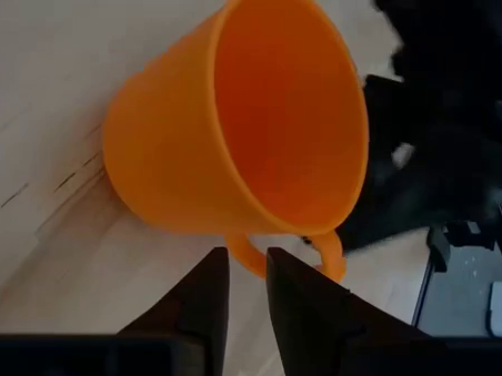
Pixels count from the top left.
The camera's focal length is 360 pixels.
If the image were spun half a turn in its own plane, would the orange mug at x=234, y=125 lie to the right or left of the handle at x=327, y=242?
[a] left
[b] right
[b] right
Suppose the gripper picks items starting from the bottom of the frame and working up. Which of the handle at x=327, y=242 or the orange mug at x=234, y=125 does it pick second?
[a] the handle
[b] the orange mug
[b] the orange mug
Poking the handle at x=327, y=242 so it moves away from the image's vertical centre line: left or right side?
[a] left
[b] right
[a] left
If the image is read out row by row starting from the top, is the handle at x=327, y=242 reached after the orange mug at x=234, y=125?
[a] yes
[b] no
[a] yes
